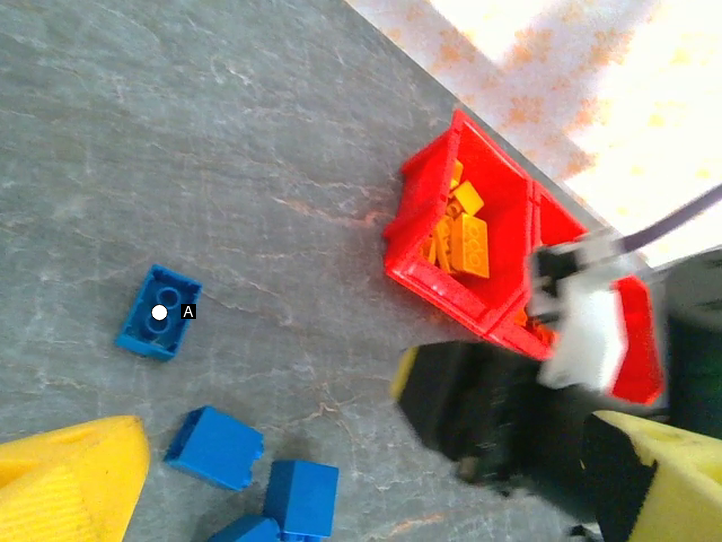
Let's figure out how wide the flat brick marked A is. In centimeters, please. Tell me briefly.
Something like 3.2 centimetres.
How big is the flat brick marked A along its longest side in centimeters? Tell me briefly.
around 5.1 centimetres
